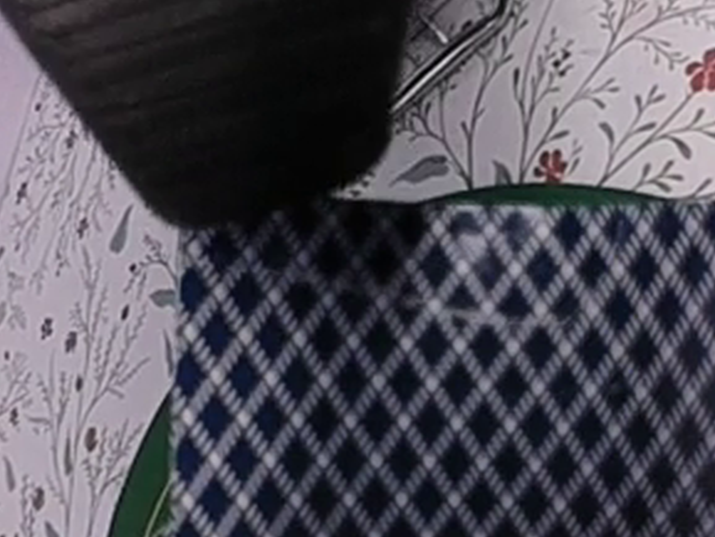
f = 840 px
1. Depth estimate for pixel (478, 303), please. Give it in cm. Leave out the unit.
6.3
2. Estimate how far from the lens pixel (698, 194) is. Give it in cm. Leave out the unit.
28.5
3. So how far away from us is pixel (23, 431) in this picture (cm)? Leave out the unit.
55.6
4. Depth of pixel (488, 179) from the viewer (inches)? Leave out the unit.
13.7
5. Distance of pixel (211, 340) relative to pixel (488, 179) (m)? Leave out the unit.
0.296
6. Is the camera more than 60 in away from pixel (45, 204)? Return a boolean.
False
